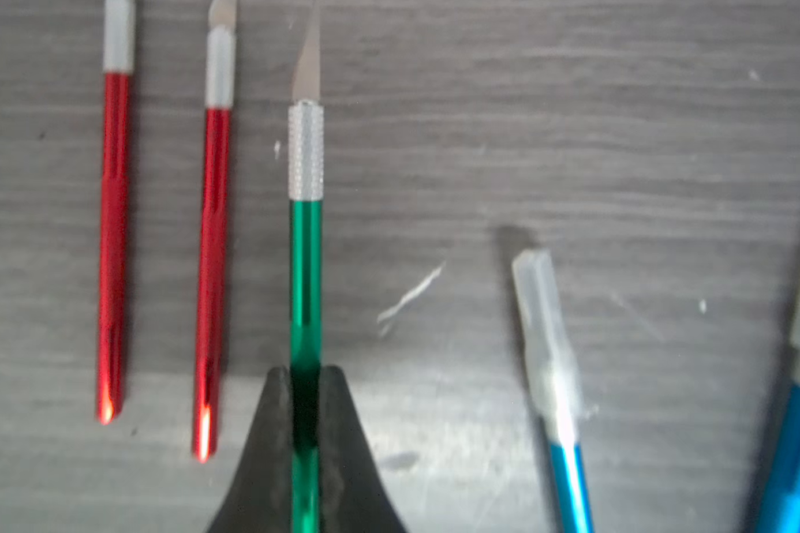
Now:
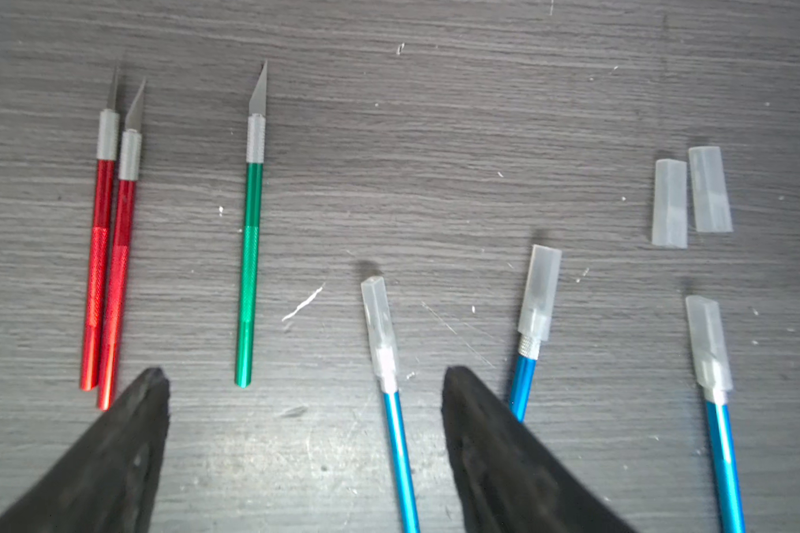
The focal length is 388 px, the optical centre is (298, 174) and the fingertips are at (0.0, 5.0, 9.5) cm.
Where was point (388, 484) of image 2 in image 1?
out of view
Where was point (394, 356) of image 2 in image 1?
[574, 385]
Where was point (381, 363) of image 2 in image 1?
[552, 395]
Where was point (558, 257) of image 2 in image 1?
out of view
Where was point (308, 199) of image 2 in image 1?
[416, 128]
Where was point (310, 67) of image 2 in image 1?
out of view
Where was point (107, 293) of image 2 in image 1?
[113, 275]
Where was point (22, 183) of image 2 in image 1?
out of view
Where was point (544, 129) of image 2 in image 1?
out of view
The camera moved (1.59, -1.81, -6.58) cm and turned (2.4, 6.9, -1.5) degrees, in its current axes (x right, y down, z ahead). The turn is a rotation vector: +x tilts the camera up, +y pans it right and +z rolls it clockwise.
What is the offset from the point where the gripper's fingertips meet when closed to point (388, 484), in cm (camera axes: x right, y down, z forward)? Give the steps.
Match in image 1: out of view, so can't triangulate
Estimated depth ≈ 18.2 cm
Right of the camera ≈ 4.2 cm
Down from the camera ≈ 13.7 cm
From the fingertips = (right, down, depth) - fingertips = (4.2, 13.7, 18.2) - (0.0, 5.0, 9.5) = (4.2, 8.7, 8.7) cm
Would the fingertips close on that exact spot? no
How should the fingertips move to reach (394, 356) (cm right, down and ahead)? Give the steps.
Match in image 1: (574, 385)
Lens distortion: small
With the camera's turn undone = (574, 385) rotated by (-2.4, -6.9, 1.5) degrees = (509, 396)
Parallax in x = 509 - 394 = 115 px
Pixels from centre = 509 - 298 = 211 px
Depth = (focal length · move right - pixels from centre · move ahead) / parallax = (388 · 1.59 - 211 · (-6.58)) / 115 = (616.92 - (-1388.38)) / 115 = 2005.3 / 115 = 17.4 cm
Right of the camera ≈ 4.3 cm
Down from the camera ≈ 7.7 cm
From the fingertips = (right, down, depth) - fingertips = (4.3, 7.7, 17.4) - (0.0, 5.0, 9.5) = (4.3, 2.7, 7.9) cm
Would the fingertips close on that exact spot? no
